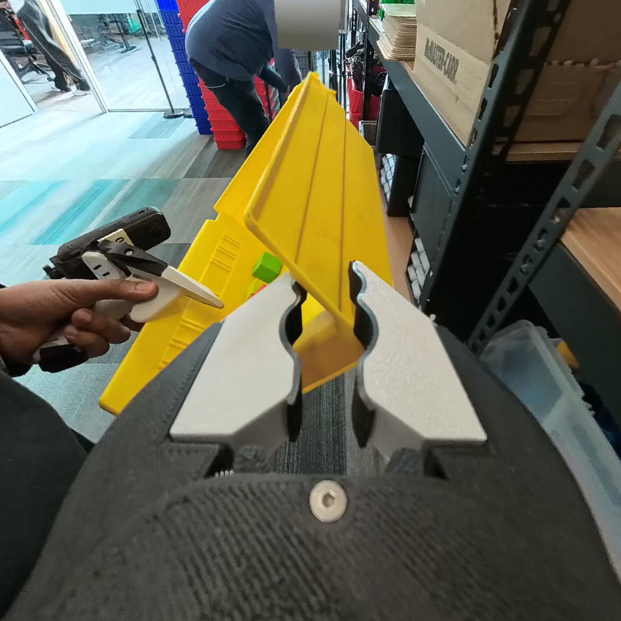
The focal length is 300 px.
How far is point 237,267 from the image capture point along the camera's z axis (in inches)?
14.75

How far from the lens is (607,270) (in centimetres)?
19.9

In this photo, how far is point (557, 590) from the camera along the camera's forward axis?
4.2 cm

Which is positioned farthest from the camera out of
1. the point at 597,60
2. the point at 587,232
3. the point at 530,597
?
the point at 597,60

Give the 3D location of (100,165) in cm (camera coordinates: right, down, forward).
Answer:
(-198.0, -140.0, 294.0)

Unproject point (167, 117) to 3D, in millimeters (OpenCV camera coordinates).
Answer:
(-1748, -2393, 3708)

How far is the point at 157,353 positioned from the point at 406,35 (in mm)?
741

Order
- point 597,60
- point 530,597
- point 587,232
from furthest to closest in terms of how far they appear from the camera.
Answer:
point 597,60 → point 587,232 → point 530,597

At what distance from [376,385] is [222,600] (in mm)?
46

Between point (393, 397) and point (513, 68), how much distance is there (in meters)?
0.351

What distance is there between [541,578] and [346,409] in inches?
52.65

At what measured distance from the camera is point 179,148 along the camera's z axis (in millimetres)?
3122

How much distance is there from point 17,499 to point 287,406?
30.0 cm

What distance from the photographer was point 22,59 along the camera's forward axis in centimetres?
444.3

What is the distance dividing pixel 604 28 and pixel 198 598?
17.91 inches

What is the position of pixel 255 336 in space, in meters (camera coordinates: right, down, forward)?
(-0.016, 0.007, 0.091)

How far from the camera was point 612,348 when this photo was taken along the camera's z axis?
0.648ft

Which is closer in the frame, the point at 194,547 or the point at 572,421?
the point at 194,547

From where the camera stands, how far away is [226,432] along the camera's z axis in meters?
0.068

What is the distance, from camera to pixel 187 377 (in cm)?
8.3

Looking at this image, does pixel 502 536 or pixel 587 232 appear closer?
pixel 502 536

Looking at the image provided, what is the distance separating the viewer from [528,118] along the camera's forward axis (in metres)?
0.301
